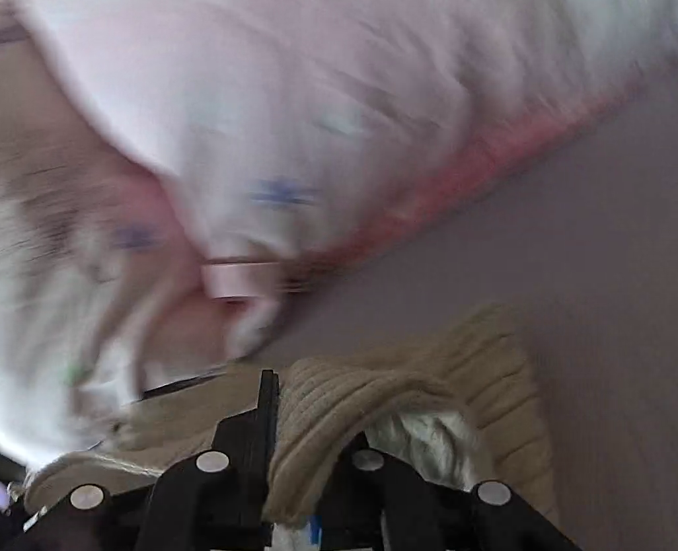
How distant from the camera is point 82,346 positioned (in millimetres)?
259

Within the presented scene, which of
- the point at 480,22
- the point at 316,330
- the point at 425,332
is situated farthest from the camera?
the point at 316,330

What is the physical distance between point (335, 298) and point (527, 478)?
6.01 inches

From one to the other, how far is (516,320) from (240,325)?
0.175 m

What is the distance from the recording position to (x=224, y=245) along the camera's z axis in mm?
233

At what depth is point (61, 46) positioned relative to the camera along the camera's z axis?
162 millimetres

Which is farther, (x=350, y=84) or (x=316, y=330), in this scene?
(x=316, y=330)

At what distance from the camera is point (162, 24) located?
0.137 metres

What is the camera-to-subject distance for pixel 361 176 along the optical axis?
0.187 meters

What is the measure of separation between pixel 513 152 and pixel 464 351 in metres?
0.114

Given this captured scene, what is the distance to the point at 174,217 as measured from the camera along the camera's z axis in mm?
255

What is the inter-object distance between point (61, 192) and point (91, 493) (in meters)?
0.232

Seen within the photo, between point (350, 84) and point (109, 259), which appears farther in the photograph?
point (109, 259)

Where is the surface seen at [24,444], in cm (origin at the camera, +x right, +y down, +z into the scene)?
(-34.9, 19.5, 32.9)

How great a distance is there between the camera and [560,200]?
170 millimetres

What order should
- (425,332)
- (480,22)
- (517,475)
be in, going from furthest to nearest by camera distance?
(425,332) → (480,22) → (517,475)

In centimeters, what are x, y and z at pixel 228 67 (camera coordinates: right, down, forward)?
(-4.3, -8.6, 14.7)

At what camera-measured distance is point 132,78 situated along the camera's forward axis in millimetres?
158

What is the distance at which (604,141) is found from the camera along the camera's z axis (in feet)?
0.545

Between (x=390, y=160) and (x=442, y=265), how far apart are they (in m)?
0.058

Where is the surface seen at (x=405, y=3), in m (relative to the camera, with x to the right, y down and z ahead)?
(0.028, -0.102, 0.128)

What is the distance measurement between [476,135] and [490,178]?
29mm

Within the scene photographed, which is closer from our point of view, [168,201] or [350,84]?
[350,84]
